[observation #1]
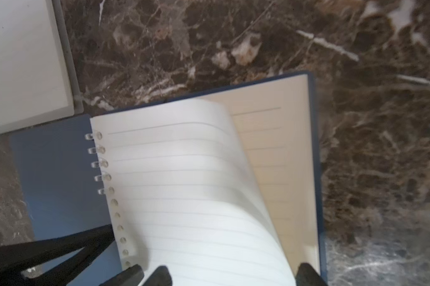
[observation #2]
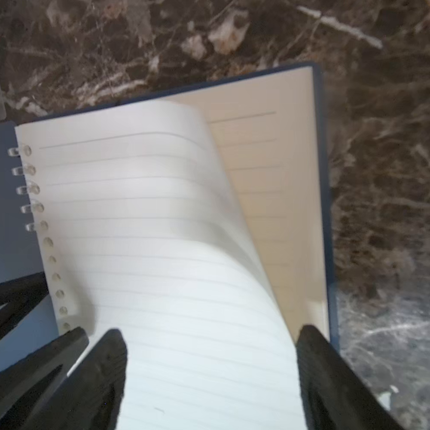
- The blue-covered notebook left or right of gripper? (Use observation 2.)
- left
